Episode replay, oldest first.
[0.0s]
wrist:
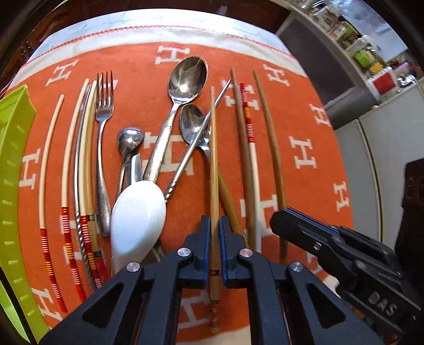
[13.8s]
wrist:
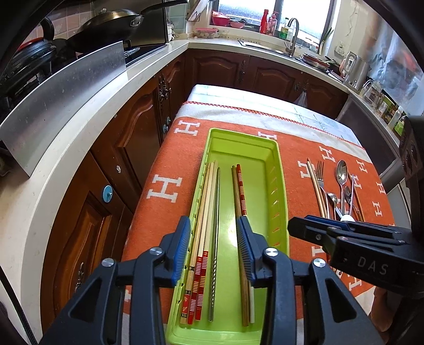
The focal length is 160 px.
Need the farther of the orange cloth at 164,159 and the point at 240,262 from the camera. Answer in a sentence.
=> Of the orange cloth at 164,159 and the point at 240,262, the one sitting further away is the orange cloth at 164,159.
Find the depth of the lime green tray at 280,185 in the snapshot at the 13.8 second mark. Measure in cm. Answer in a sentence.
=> From where the picture was taken, the lime green tray at 280,185 in the snapshot at the 13.8 second mark is about 21.3 cm away.
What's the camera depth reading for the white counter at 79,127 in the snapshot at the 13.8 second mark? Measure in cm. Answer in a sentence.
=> The white counter at 79,127 in the snapshot at the 13.8 second mark has a depth from the camera of 16.9 cm.
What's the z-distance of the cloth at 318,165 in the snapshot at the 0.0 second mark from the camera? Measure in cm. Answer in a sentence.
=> Looking through the camera, the cloth at 318,165 in the snapshot at the 0.0 second mark is about 20.8 cm away.
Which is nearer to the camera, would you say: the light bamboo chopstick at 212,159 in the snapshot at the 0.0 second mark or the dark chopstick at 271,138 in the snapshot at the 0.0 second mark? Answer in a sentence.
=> Of the light bamboo chopstick at 212,159 in the snapshot at the 0.0 second mark and the dark chopstick at 271,138 in the snapshot at the 0.0 second mark, the lower depth value goes to the light bamboo chopstick.
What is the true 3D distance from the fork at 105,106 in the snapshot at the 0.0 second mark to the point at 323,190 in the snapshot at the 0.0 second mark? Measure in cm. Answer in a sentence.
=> Measured in 3D, the distance from the fork at 105,106 in the snapshot at the 0.0 second mark to the point at 323,190 in the snapshot at the 0.0 second mark is 30.2 cm.
